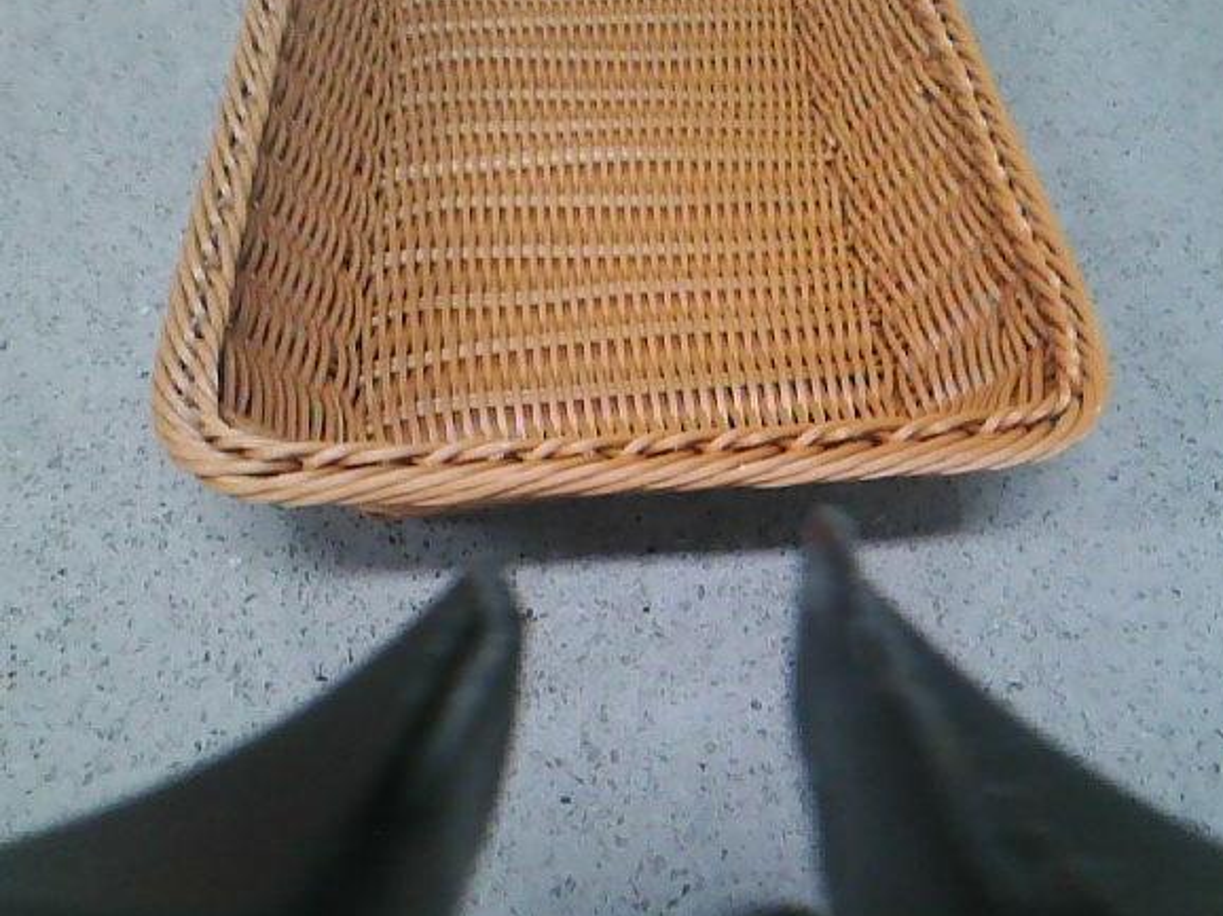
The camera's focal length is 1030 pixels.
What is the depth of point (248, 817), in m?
0.07
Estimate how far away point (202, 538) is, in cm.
30.4
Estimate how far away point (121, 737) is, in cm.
26.9
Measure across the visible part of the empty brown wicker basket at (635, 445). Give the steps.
Actual size ≈ 24.3 cm
Edge pixels: (187, 227), (1056, 227)
Size in pixels = 1056 - 187 = 869 px
